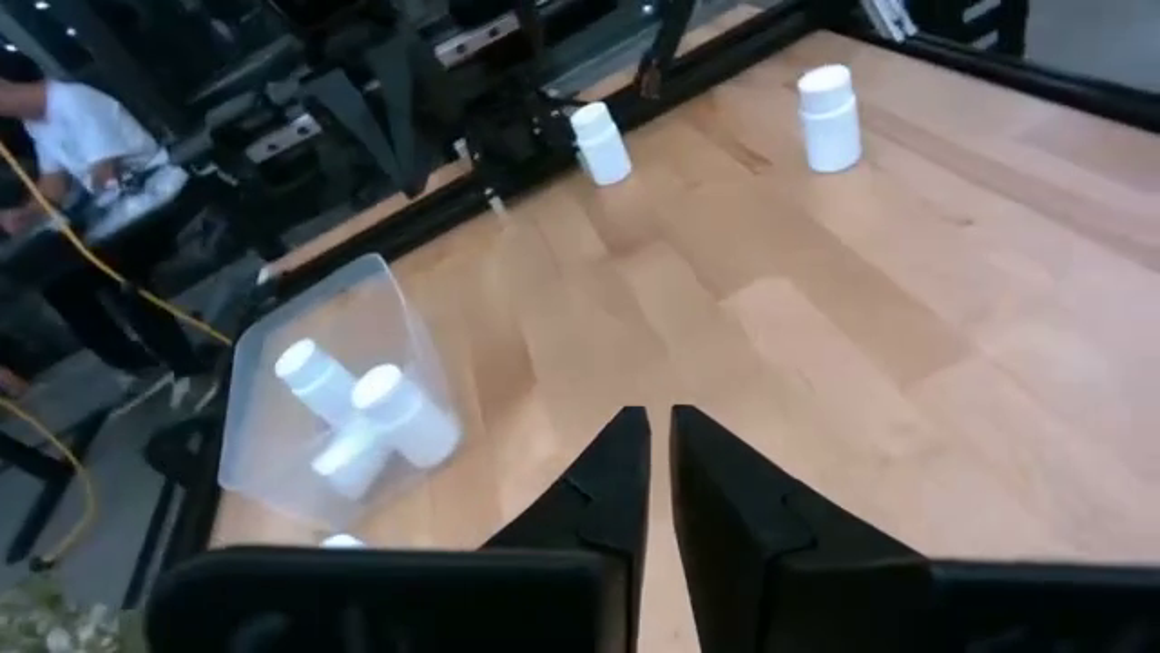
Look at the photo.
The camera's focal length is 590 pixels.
Would the bottle at (827, 109) go between two walls 60 millimetres apart?
yes
What's the end-to-end length of the bottle at (827, 109)? I need it in mm. No need to be exact. Number only.
77
